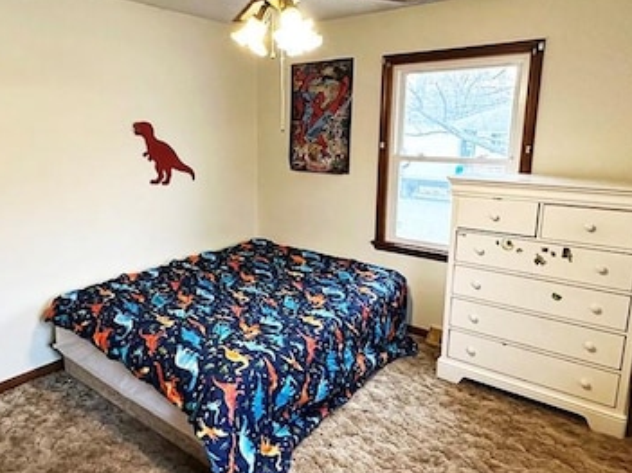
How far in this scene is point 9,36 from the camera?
7.60ft

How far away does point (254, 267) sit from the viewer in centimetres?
342

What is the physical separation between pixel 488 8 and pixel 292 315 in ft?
7.21

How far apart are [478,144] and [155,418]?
250cm

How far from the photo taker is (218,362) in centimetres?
200

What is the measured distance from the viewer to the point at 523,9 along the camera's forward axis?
2826 millimetres

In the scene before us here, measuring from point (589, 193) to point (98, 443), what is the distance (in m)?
2.62

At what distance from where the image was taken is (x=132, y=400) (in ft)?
7.50

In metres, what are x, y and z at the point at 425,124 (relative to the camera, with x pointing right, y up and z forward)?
(0.73, 0.78, 3.30)

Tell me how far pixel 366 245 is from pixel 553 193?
57.9 inches

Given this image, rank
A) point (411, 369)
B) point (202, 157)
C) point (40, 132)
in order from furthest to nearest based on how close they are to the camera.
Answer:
1. point (202, 157)
2. point (411, 369)
3. point (40, 132)

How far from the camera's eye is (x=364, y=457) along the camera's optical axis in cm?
220

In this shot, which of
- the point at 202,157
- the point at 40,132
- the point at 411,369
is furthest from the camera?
the point at 202,157

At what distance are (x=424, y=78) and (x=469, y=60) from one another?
322 millimetres

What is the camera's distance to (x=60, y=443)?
214cm

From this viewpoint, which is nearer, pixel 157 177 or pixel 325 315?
pixel 325 315

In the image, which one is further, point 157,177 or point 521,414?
point 157,177

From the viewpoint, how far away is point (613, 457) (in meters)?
2.32

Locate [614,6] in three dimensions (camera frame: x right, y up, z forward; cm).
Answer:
(155, 122, 260)

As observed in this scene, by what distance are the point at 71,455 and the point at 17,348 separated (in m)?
0.88

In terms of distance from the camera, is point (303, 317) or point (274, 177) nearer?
point (303, 317)

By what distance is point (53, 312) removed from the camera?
2648 millimetres

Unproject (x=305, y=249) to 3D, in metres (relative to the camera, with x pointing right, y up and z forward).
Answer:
(-0.12, -0.10, 3.98)
